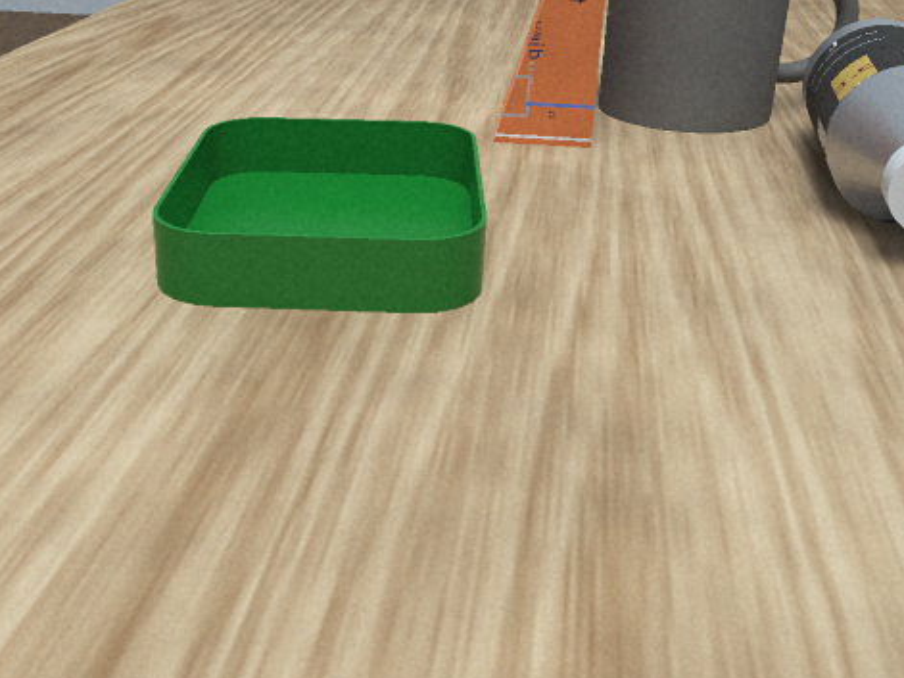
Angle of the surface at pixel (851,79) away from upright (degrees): 41°
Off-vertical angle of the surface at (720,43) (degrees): 0°
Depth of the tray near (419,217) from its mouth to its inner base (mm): 22 mm
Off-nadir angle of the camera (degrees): 63°
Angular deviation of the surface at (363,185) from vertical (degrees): 90°
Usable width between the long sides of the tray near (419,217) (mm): 99 mm
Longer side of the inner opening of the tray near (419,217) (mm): 122 mm
